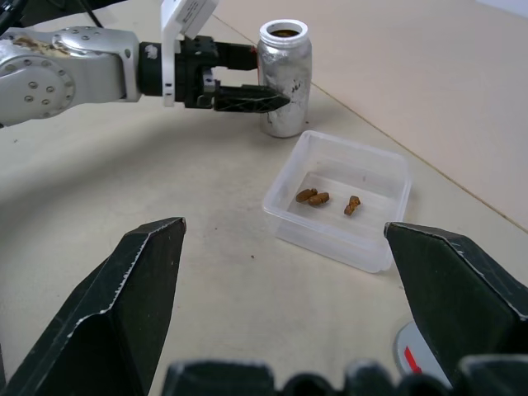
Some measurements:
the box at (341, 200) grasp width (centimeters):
12
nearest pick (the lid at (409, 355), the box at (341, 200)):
lid
